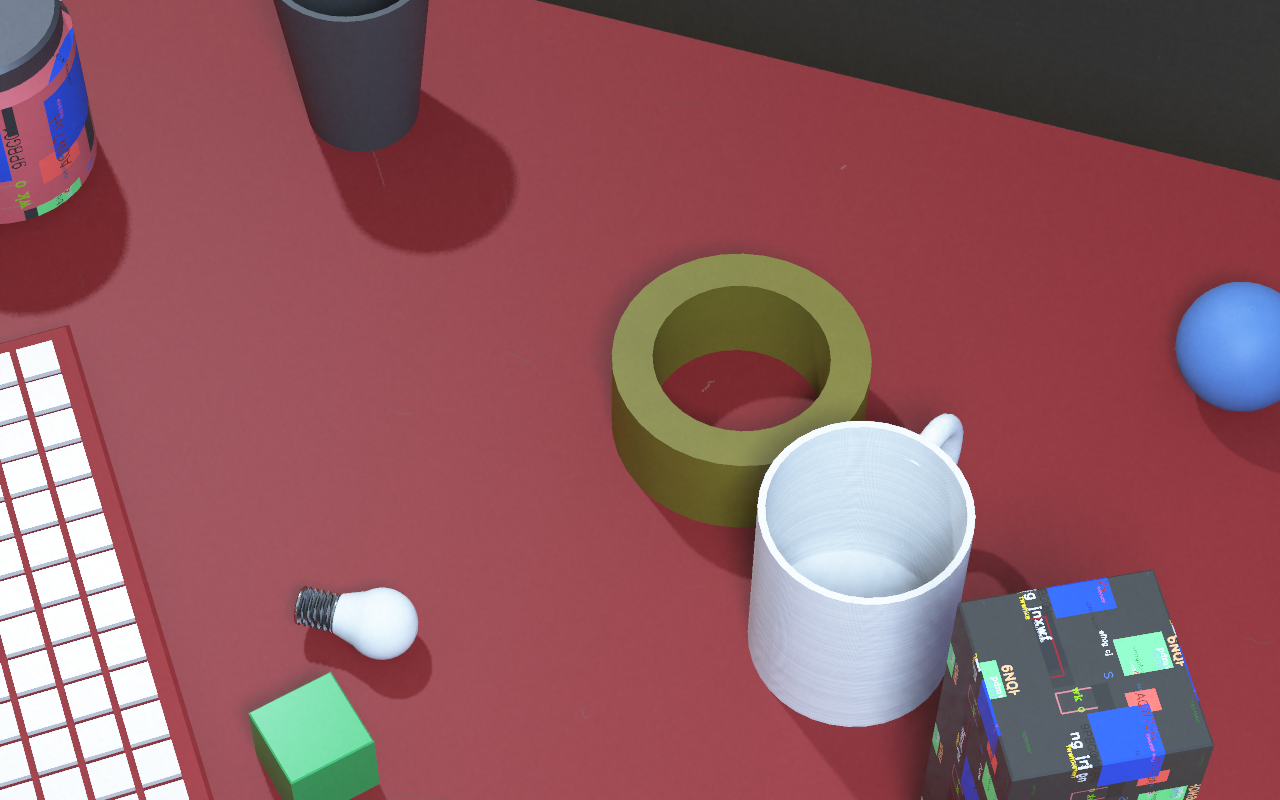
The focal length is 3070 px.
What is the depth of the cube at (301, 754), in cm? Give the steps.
Real size ≈ 4.3 cm
Edges: (267, 771), (362, 724)
Apparent size = √((362 − 267)² + (771 − 724)²) = 106 px
Depth = focal length × real size / apparent size = 3070 × 4.3 / 106 = 124.5 cm
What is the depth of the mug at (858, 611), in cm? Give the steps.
Real size ≈ 12.8 cm
Edges: (849, 726), (873, 422)
Apparent size = √((873 − 849)² + (726 − 422)²) = 305 px
Depth = focal length × real size / apparent size = 3070 × 12.8 / 305 = 128.8 cm
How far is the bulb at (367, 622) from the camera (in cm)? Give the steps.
Real size ≈ 5.2 cm
Edges: (294, 621), (417, 624)
Apparent size = √((417 − 294)² + (624 − 621)²) = 123 px
Depth = focal length × real size / apparent size = 3070 × 5.2 / 123 = 129.8 cm
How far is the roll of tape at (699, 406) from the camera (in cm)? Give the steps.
Real size ≈ 11.9 cm
Edges: (630, 474), (827, 282)
Apparent size = √((827 − 630)² + (474 − 282)²) = 275 px
Depth = focal length × real size / apparent size = 3070 × 11.9 / 275 = 132.8 cm
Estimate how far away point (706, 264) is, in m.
1.337
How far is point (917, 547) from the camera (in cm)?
128.3
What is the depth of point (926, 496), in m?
1.250
